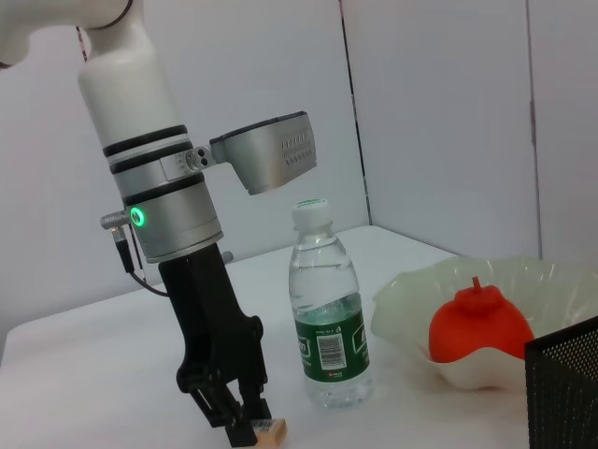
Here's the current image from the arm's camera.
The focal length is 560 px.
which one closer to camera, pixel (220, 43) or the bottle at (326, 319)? bottle at (326, 319)
